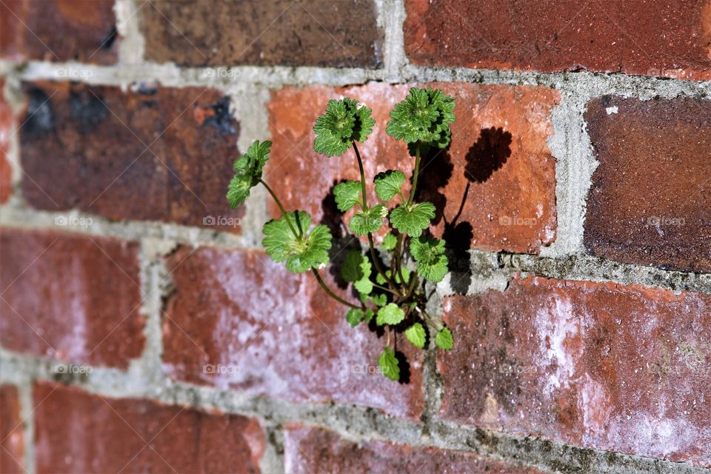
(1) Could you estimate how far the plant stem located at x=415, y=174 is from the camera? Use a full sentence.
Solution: The camera depth at the plant stem located at x=415, y=174 is 14.0 inches.
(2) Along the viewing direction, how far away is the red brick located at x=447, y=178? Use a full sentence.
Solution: The red brick located at x=447, y=178 lies at roughly 15.0 inches from the camera.
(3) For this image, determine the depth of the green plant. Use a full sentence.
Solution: Relative to the camera, the green plant sits at a depth of 14.3 inches.
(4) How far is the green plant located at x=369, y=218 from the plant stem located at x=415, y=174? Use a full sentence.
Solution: Going straight from the green plant located at x=369, y=218 to the plant stem located at x=415, y=174 covers 0.9 inches.
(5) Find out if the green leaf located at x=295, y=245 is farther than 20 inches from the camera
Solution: no
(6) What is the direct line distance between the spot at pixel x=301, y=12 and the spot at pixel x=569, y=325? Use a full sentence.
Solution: Measured point to point, the spot at pixel x=301, y=12 and the spot at pixel x=569, y=325 are 6.4 inches apart.
